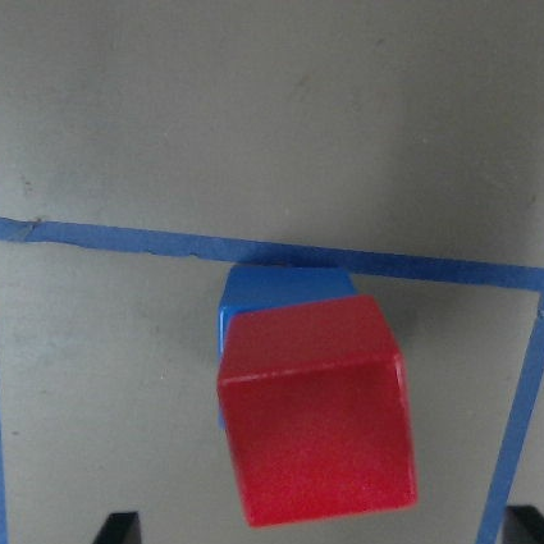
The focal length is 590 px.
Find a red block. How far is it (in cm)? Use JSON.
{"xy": [312, 384], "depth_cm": 15.2}
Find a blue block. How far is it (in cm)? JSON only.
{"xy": [255, 288], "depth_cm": 21.6}
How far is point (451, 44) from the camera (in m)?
0.213
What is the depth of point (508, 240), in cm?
23.8
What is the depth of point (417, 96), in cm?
22.0
